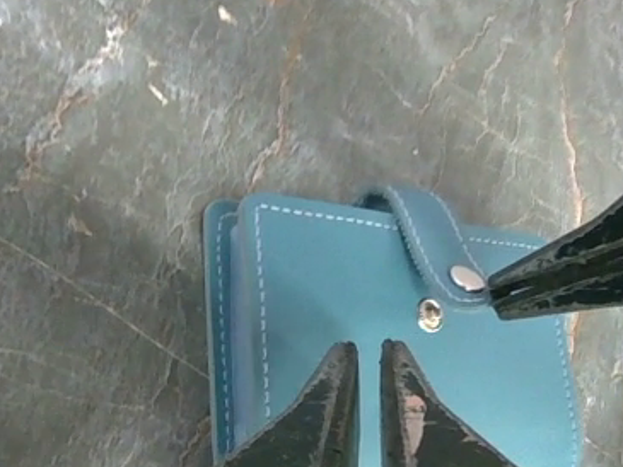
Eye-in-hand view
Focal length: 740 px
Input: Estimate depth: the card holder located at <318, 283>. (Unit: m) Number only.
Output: 0.169
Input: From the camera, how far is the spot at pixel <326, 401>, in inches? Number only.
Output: 4.2
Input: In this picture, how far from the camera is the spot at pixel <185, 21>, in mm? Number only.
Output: 192
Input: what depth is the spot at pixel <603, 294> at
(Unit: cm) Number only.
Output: 14.3
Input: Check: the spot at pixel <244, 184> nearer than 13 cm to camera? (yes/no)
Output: no
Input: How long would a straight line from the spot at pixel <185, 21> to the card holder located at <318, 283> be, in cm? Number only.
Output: 7.6
